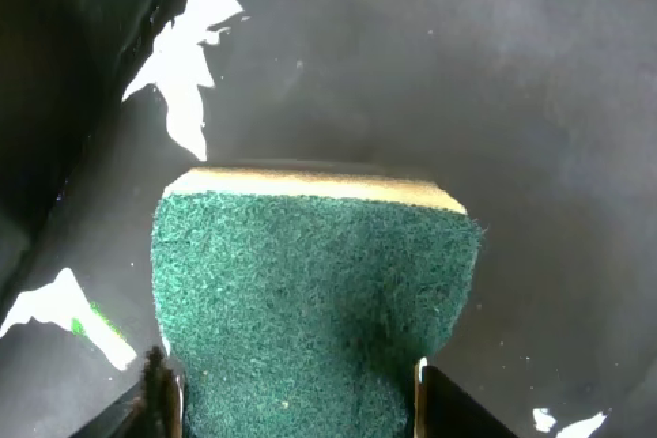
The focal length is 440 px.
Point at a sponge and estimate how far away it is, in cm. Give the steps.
Location: (313, 265)
Opposite edges: (161, 323), (453, 323)
Size in pixels = 453 − 161 = 292 px
Actual size ≈ 5.2 cm
Depth = focal length × actual size ÷ size in pixels = 440 × 5.2 ÷ 292 = 7.8 cm
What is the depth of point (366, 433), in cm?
8.3
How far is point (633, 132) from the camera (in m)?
0.096
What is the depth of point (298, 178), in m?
0.079
